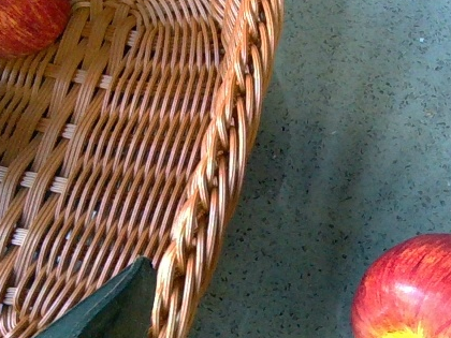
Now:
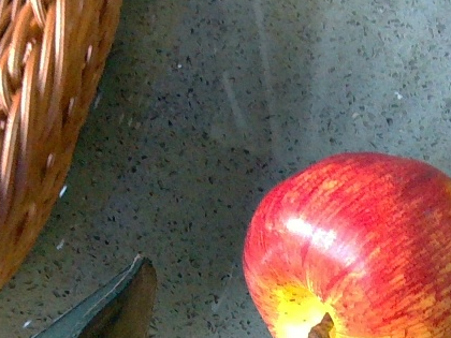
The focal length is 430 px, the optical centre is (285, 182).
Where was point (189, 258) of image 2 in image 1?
[289, 312]
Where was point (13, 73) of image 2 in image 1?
[210, 180]
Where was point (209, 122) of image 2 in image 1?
[301, 202]
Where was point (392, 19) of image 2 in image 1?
[440, 123]
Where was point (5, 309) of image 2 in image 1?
out of view
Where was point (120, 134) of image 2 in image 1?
hidden
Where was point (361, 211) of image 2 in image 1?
out of view
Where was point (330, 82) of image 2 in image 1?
[394, 171]
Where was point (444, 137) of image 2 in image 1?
out of view
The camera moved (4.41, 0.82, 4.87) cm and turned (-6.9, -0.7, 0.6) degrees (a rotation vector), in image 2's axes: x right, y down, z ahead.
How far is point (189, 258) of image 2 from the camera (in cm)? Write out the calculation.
Match in image 1: (289, 312)
Lens distortion: small
With the camera's turn undone = (289, 312) rotated by (6.9, 0.7, -0.6) degrees = (295, 257)
Disparity in x = 295 - 189 = 106 px
Pixels from centre = 295 - 285 = 10 px
Depth = (focal length × move right - pixels from centre × move ahead) / disparity = (430 × 4.41 - 10 × 4.87) / 106 = (1896.3 - 48.7) / 106 = 1847.6 / 106 = 17.4 cm
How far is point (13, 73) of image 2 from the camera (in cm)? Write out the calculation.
Match in image 1: (210, 180)
Lens distortion: small
With the camera's turn undone = (210, 180) rotated by (6.9, 0.7, -0.6) degrees = (215, 129)
Disparity in x = 215 - 13 = 202 px
Pixels from centre = 215 - 285 = -70 px
Depth = (focal length × move right - pixels from centre × move ahead) / disparity = (430 × 4.41 - (-70) × 4.87) / 202 = (1896.3 - (-340.9)) / 202 = 2237.2 / 202 = 11.1 cm
